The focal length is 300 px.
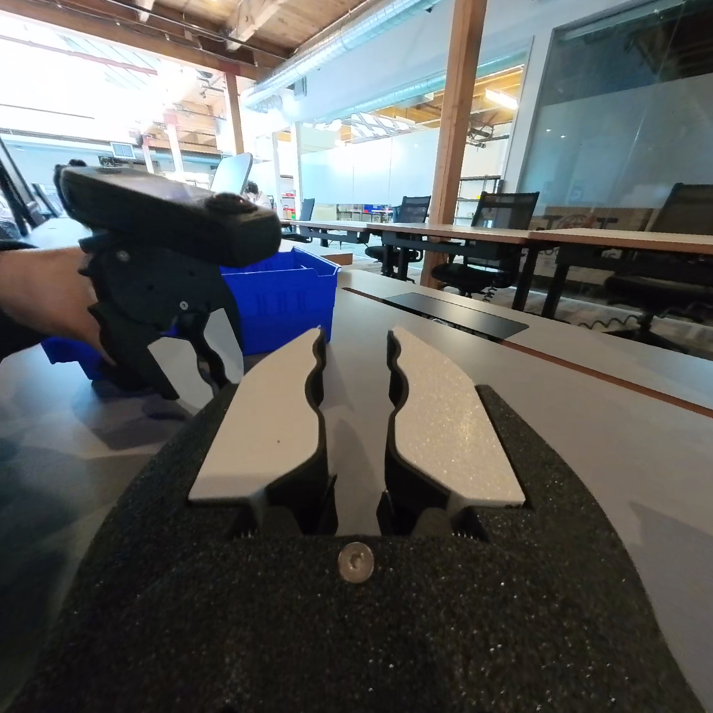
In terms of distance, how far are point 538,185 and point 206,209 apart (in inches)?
166.36

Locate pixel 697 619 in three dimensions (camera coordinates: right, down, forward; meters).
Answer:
(0.160, 0.123, 0.141)

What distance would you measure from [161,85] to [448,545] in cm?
743.0

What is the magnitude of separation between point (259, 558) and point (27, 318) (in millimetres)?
254

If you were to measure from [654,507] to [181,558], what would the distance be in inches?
10.71

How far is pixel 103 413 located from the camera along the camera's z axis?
263mm

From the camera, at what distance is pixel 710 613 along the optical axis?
14.3 centimetres

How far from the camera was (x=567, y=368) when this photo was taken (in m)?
0.363

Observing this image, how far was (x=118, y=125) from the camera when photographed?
4.897 m

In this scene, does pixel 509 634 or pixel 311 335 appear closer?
pixel 509 634

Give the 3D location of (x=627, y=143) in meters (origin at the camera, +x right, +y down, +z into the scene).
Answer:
(2.461, -1.941, 2.722)

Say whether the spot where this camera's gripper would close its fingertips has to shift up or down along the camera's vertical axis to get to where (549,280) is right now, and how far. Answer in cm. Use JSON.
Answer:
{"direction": "up", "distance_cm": 90.6}

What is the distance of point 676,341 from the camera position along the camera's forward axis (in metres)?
2.343

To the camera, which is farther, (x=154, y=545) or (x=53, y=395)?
(x=53, y=395)

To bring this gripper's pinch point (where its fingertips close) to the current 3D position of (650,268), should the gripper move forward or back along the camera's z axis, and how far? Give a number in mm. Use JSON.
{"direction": "forward", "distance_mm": 1103}

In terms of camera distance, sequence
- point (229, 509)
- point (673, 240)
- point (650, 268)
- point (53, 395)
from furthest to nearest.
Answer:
point (650, 268), point (673, 240), point (53, 395), point (229, 509)

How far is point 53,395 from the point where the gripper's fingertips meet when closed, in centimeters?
32.7

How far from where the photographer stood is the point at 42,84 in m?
4.240

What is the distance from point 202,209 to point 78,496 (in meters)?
0.197

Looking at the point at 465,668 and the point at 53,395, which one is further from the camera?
the point at 53,395

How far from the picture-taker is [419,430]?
0.251ft

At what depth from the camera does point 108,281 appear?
6.33 inches

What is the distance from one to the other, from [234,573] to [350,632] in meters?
0.020

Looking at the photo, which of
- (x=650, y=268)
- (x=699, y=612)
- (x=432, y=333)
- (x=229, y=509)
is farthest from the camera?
(x=650, y=268)

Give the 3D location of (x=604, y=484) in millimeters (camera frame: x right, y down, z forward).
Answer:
(174, 90, 209)

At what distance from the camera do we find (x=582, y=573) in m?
0.050

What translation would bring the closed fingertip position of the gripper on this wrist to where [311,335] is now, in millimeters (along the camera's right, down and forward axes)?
(-18, 2, -24)
